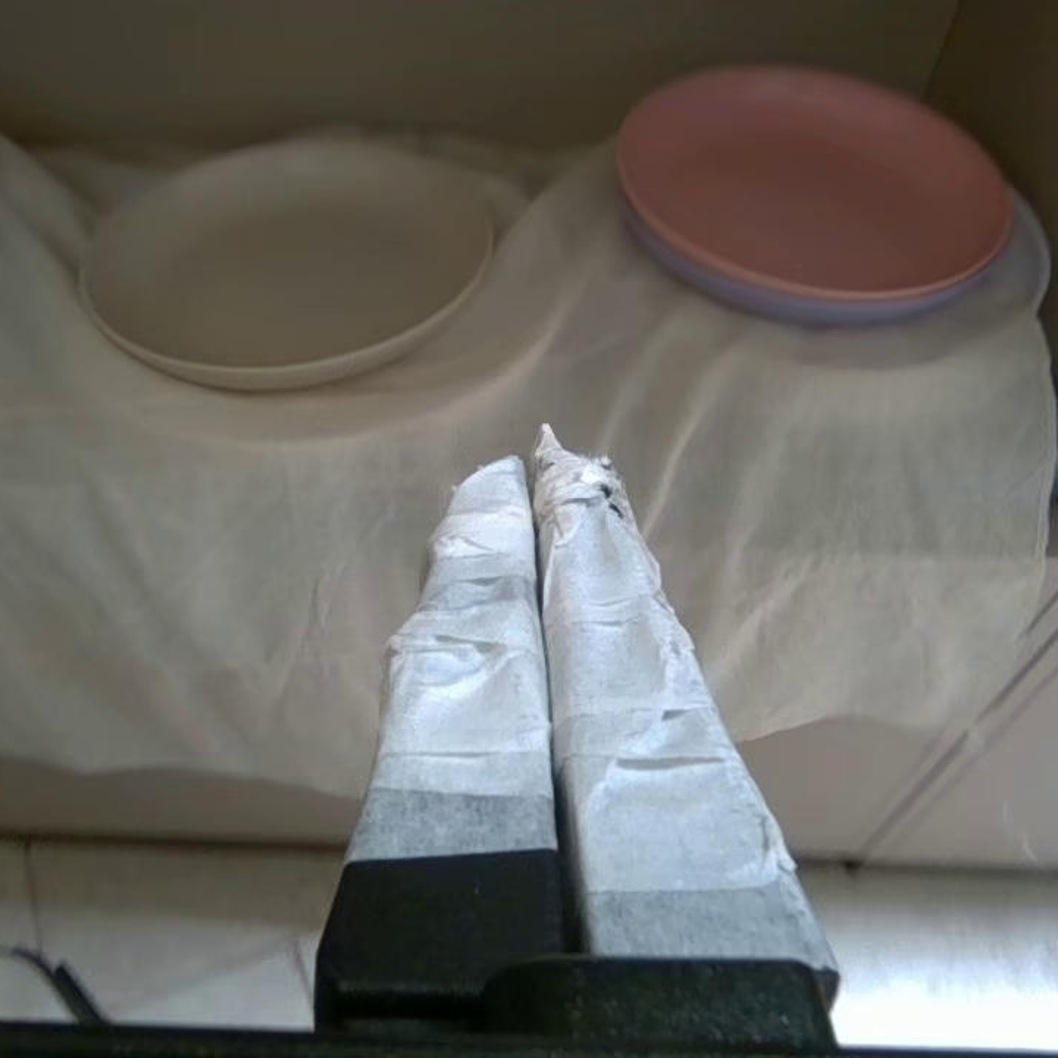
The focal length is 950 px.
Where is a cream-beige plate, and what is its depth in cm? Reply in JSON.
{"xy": [287, 262], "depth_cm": 48.8}
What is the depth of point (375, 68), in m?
0.62
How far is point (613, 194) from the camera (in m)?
0.50
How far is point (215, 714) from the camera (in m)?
0.52
